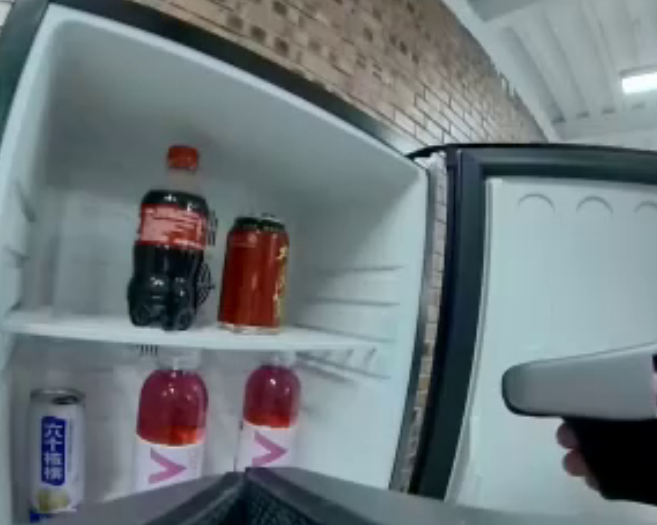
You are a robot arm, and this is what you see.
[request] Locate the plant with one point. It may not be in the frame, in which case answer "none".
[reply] none
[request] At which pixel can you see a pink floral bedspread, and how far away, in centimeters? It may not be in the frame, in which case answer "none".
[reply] none
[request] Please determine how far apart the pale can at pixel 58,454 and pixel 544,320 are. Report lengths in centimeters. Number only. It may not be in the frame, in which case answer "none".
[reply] 44.7
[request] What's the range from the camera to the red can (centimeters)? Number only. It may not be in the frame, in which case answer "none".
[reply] 32.8
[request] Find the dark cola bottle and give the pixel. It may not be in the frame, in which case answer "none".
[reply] 170,250
